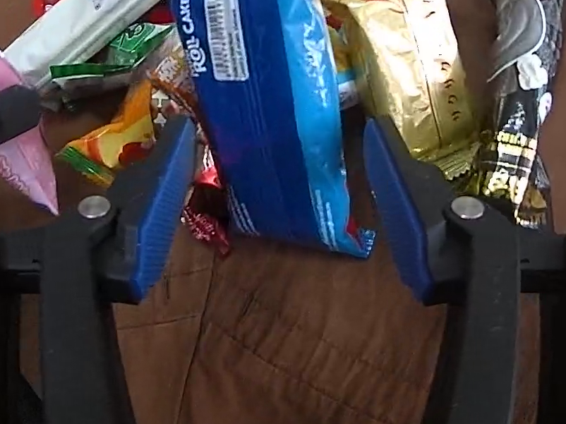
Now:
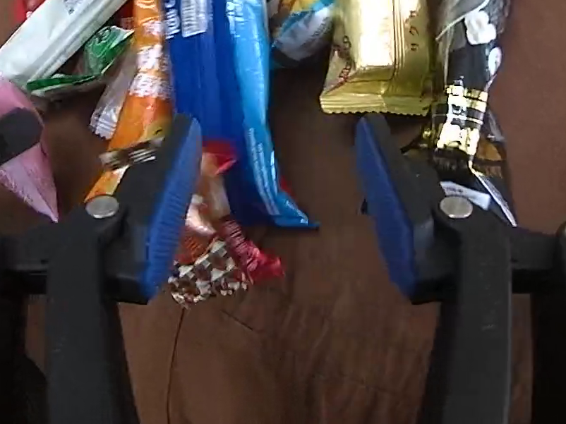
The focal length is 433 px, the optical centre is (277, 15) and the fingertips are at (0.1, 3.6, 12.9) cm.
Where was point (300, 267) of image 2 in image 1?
[334, 297]
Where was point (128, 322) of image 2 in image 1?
[138, 342]
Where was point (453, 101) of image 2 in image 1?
[503, 148]
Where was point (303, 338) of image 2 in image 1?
[330, 379]
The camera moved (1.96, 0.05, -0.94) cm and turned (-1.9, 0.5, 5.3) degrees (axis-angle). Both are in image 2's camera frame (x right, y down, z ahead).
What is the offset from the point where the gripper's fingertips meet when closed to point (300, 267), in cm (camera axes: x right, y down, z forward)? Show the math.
Same point in image 1: (334, 297)
Lens distortion: too large to triangulate
Depth by eye: about 15.0 cm
Right of the camera: about 0.9 cm
Down from the camera: about 10.0 cm
From the fingertips = (right, down, depth) - fingertips = (0.9, 10.0, 15.0) - (0.1, 3.6, 12.9) = (0.8, 6.4, 2.1) cm
Would closing now pinch that exact spot? no
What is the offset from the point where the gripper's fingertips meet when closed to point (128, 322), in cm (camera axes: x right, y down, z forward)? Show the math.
Same point in image 1: (138, 342)
Lens distortion: too large to triangulate
Depth by eye: about 15.4 cm
Right of the camera: about -6.9 cm
Down from the camera: about 14.2 cm
From the fingertips = (right, down, depth) - fingertips = (-6.9, 14.2, 15.4) - (0.1, 3.6, 12.9) = (-7.0, 10.6, 2.5) cm
Would closing now pinch that exact spot? no
